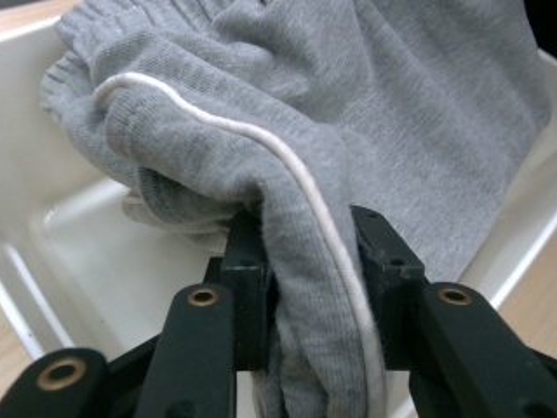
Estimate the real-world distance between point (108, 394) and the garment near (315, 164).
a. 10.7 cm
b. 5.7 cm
b
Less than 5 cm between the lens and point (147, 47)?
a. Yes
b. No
b
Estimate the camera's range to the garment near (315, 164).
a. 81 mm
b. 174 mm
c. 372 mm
a
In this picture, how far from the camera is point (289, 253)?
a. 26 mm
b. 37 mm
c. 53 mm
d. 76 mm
d
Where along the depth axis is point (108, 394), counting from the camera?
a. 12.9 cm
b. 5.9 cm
b
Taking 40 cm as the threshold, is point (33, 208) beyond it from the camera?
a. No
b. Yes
a
